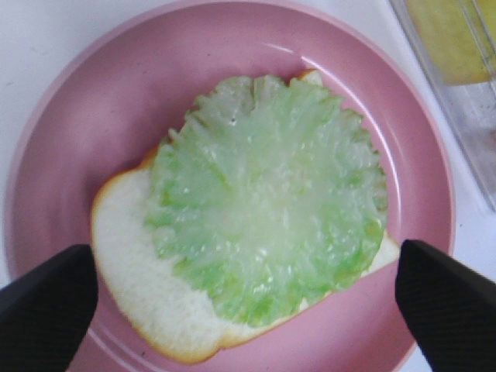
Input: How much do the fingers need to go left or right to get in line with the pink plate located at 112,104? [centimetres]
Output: 6.0 cm to the left.
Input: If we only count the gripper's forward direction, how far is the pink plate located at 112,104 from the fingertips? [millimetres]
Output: 75 mm.
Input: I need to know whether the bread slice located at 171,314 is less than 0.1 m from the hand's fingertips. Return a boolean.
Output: True
